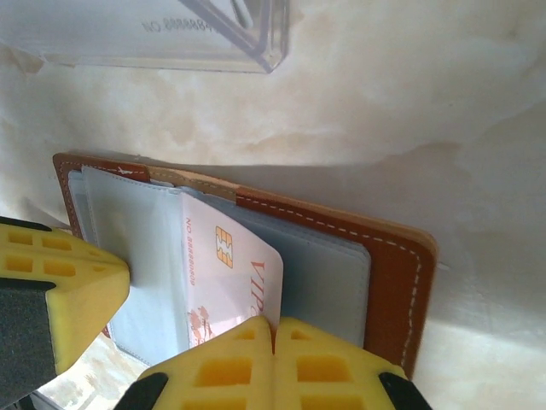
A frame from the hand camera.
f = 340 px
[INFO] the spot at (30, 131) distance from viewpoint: 0.157 m.
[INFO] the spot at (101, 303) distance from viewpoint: 0.126 m.
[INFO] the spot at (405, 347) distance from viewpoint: 0.092 m.
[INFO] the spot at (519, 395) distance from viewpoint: 0.091 m.
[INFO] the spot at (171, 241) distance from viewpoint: 0.123 m.
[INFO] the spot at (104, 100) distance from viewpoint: 0.126 m.
